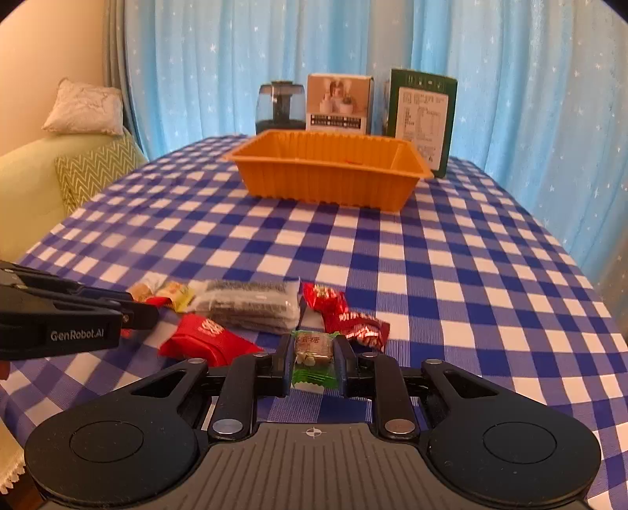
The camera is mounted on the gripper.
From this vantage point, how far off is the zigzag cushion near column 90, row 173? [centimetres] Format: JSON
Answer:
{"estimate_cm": 93.5}
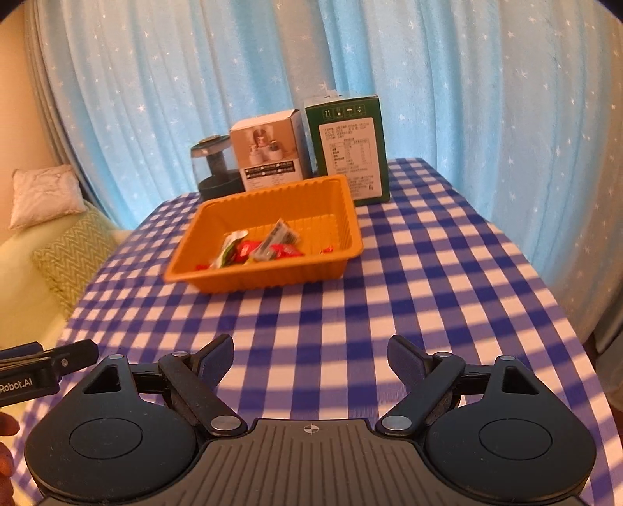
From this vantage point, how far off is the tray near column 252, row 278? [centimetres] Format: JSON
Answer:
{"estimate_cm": 39.0}
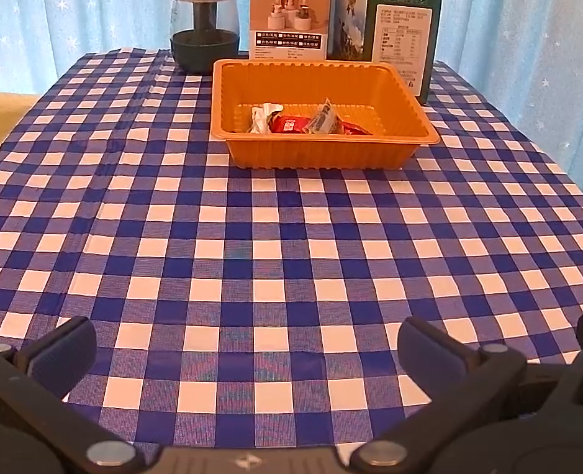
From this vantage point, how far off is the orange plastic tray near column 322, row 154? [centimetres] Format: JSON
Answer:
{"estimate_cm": 55.1}
